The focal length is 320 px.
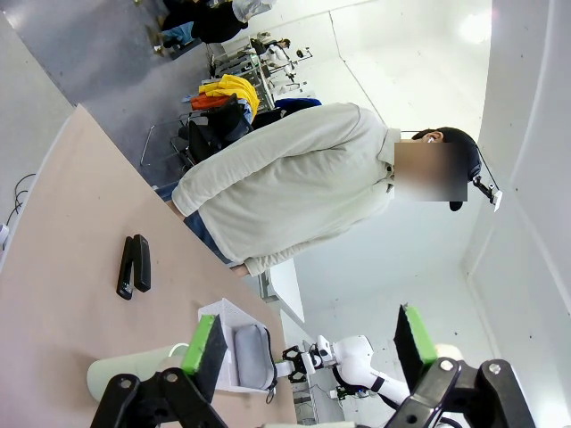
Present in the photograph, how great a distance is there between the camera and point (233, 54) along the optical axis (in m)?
3.725

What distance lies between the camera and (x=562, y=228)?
147.4 cm

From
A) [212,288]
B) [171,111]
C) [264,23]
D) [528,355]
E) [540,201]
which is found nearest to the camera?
[212,288]

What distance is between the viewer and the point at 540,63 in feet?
4.203

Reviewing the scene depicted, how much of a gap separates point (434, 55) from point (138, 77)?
11.111 ft

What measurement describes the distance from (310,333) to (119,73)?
318.4 centimetres

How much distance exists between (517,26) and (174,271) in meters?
2.187

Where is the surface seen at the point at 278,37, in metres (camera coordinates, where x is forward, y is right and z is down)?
(3.560, -0.081, -2.233)

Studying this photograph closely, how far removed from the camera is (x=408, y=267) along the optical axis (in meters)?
3.172

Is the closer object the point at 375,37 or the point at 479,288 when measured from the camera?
the point at 479,288

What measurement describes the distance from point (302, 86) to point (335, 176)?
3.368 meters

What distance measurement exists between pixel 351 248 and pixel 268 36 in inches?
105.60

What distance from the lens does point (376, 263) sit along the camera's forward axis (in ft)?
10.200

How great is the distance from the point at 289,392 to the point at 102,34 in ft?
8.302

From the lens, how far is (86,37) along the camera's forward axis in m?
1.634

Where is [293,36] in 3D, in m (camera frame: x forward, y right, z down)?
(3.540, 0.095, -2.248)

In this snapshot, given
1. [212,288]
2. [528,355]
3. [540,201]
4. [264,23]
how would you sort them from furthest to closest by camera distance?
[264,23] → [528,355] → [540,201] → [212,288]

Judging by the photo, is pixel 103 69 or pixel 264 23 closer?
pixel 103 69

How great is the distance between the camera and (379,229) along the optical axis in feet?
9.142

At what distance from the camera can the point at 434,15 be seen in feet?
10.315

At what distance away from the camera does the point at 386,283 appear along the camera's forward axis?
335.0 centimetres

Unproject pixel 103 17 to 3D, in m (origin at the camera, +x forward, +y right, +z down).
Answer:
(1.834, -1.376, -1.530)

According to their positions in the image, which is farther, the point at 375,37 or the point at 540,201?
the point at 375,37
